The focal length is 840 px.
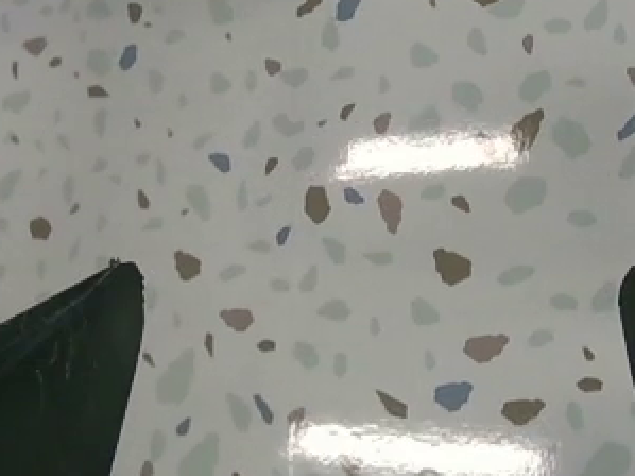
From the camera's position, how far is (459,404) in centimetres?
36.7

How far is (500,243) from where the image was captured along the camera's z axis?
0.36 metres

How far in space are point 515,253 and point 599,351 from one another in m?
0.05

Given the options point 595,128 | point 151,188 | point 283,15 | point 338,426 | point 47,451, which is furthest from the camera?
point 151,188

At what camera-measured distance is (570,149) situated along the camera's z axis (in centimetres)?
34.4

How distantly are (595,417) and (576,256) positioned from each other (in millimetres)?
66

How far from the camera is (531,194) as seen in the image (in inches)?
13.87

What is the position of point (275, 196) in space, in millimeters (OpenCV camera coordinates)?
(-21, -21, 424)

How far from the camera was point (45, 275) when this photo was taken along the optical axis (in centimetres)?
51.1

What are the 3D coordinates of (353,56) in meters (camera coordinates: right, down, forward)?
(0.018, -0.088, 0.403)

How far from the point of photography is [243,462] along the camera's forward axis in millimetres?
429

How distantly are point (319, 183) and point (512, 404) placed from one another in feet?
0.46

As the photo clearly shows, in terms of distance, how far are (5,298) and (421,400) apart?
0.28m

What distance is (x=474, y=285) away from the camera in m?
0.36

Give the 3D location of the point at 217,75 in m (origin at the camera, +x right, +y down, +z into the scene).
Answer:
(-0.053, -0.087, 0.447)

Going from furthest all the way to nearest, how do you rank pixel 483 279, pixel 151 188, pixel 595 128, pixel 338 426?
pixel 151 188 → pixel 338 426 → pixel 483 279 → pixel 595 128

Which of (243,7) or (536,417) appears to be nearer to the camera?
(536,417)

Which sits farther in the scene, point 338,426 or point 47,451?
point 338,426

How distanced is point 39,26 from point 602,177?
14.24 inches

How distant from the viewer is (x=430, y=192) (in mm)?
378

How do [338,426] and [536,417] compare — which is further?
[338,426]

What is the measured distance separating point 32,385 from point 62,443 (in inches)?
0.54

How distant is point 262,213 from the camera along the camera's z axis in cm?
42.8
